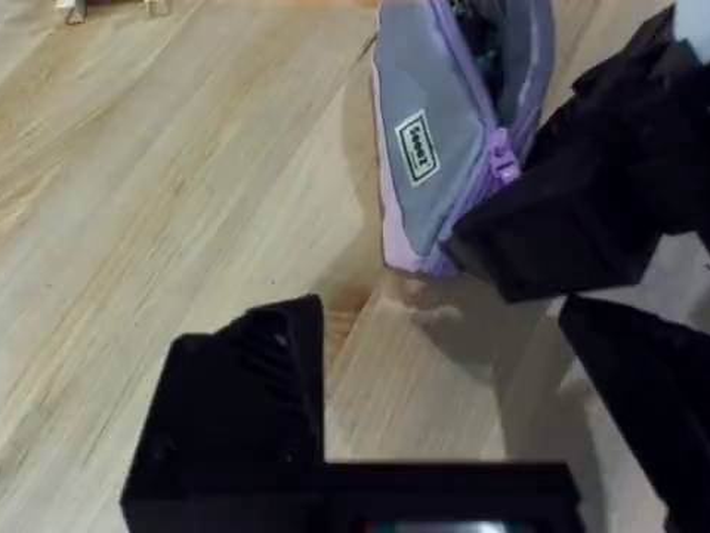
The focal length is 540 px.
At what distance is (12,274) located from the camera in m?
0.325

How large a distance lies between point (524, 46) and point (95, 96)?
0.971 feet

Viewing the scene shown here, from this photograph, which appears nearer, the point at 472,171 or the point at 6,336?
the point at 472,171

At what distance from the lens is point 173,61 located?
39.7cm

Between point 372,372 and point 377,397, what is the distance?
0.56 inches

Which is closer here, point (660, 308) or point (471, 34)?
point (471, 34)

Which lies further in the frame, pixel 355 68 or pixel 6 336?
pixel 355 68

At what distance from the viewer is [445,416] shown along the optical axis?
0.295 meters

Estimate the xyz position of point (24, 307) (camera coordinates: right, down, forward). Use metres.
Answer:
(-0.202, 0.025, 0.317)

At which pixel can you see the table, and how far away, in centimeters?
(73, 222), 34.0 centimeters

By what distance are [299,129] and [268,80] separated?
50 mm

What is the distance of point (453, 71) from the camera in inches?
10.05

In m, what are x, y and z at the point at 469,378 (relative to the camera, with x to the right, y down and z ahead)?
(0.063, 0.062, 0.303)

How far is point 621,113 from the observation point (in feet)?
0.563

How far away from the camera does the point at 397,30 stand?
0.845 feet

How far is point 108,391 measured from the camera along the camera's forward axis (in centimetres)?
29.7

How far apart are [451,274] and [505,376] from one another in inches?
2.59

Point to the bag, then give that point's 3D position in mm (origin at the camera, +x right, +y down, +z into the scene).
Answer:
[444, 133], at (45, -67, 276)

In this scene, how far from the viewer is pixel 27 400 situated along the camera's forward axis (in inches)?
11.57
